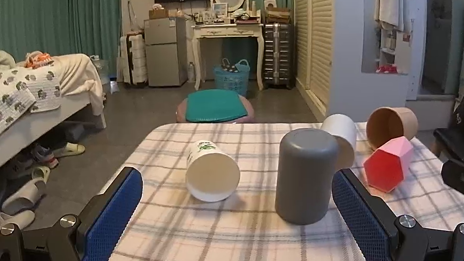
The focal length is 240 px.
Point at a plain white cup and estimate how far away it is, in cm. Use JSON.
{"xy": [213, 174], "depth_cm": 29.8}
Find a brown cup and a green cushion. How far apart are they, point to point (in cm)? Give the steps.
Brown cup: at (387, 123), depth ~ 41.7 cm
Green cushion: at (213, 105), depth ~ 79.9 cm
Gap in the image plane ~ 37.7 cm
Depth gap = 79.9 - 41.7 = 38.2 cm
Total distance = sqrt(gap in the image plane**2 + depth gap**2) = sqrt(37.7**2 + 38.2**2) = 53.7 cm
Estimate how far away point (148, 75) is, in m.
2.76
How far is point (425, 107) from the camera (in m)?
1.43
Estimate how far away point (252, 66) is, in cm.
278.4
